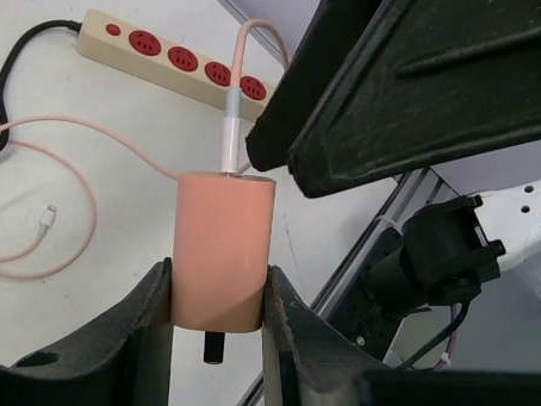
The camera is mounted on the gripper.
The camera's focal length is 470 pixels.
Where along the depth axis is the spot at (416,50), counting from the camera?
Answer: 11.0 cm
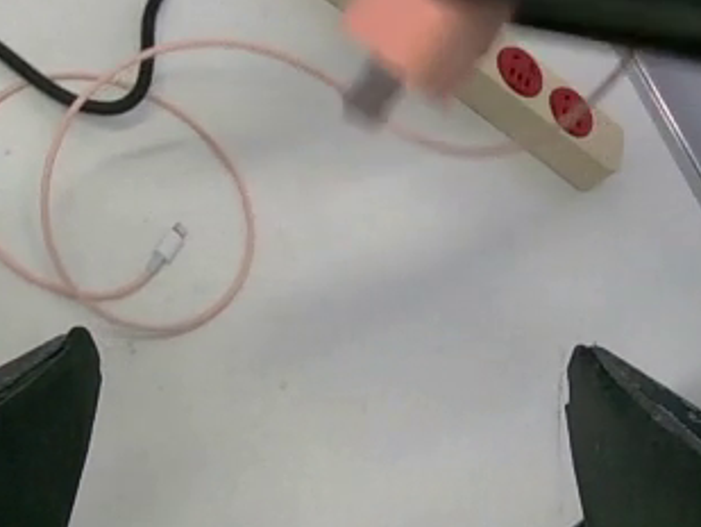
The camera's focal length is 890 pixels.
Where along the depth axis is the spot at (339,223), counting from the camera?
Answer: 48.0 cm
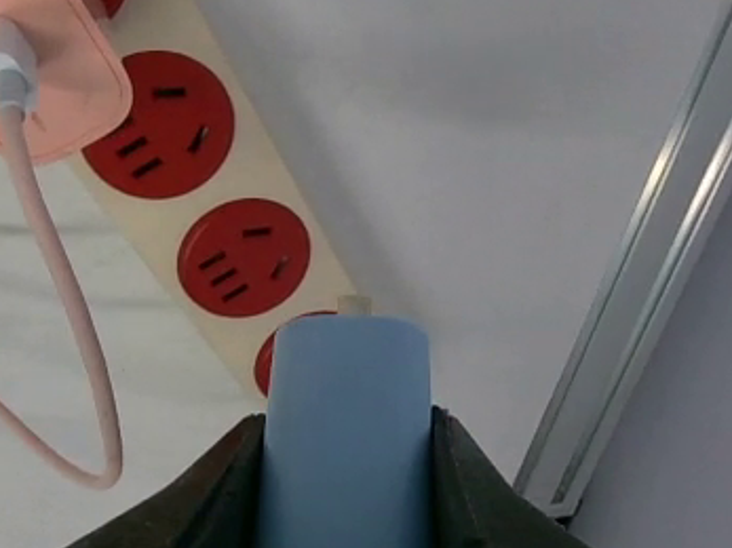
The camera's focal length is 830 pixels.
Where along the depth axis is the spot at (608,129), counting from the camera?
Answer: 29.1 cm
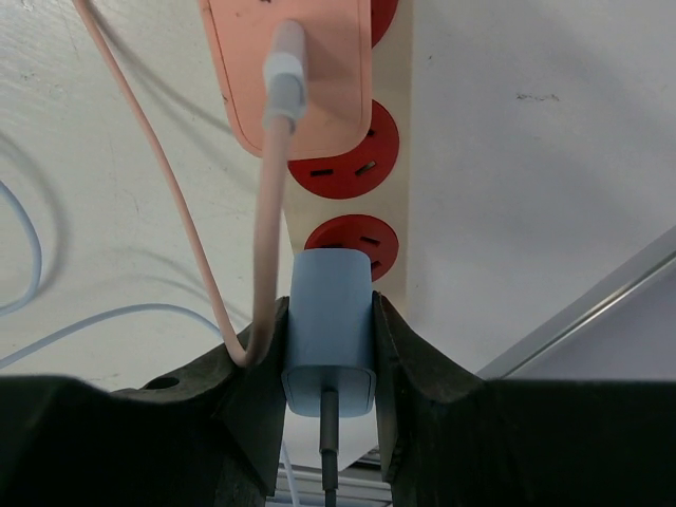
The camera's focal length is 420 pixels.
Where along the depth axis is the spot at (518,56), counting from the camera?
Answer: 13.9 cm
